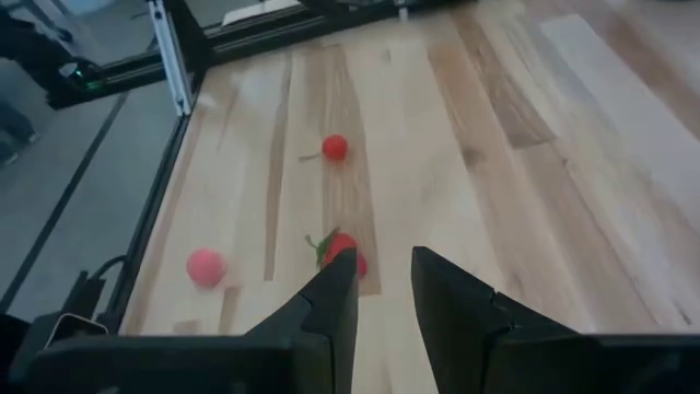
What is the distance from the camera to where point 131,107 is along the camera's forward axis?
1.889 feet

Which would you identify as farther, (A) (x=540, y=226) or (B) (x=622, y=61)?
(B) (x=622, y=61)

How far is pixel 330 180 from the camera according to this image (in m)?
0.350

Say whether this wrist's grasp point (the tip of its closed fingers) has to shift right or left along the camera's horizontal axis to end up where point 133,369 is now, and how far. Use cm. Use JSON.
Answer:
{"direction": "left", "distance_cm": 3.3}

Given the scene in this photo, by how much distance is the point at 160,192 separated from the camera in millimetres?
400

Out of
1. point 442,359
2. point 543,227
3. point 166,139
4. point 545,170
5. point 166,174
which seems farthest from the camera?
point 166,139

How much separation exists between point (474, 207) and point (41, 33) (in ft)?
2.155

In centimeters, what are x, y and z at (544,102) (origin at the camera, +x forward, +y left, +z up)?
(34.2, -18.6, 9.4)

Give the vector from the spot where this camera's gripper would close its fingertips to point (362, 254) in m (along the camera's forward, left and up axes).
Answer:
(0.182, 0.002, -0.027)

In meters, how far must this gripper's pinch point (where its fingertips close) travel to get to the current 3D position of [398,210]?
0.202

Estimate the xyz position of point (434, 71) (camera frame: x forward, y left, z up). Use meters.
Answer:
(0.411, -0.096, 0.148)

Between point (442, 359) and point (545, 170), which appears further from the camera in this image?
point (545, 170)

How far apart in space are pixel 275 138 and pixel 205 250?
15.8 centimetres

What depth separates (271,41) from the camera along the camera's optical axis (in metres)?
0.527

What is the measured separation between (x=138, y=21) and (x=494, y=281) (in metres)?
3.936

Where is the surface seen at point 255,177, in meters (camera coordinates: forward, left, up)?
(0.377, 0.102, 0.023)

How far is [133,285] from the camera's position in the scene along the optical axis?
0.331 meters

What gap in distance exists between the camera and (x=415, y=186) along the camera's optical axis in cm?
31.9

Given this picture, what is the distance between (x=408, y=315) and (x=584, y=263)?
12.8cm

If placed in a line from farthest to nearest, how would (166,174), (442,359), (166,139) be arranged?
(166,139)
(166,174)
(442,359)

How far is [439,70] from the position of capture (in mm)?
409

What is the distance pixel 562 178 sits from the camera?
0.945 ft

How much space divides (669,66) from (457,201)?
0.247 m

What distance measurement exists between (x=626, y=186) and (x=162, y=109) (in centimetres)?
58.2

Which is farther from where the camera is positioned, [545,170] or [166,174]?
[166,174]

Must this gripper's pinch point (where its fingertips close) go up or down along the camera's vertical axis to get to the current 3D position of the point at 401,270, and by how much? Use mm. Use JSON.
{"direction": "down", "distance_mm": 37}

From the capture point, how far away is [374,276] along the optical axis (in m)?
0.278
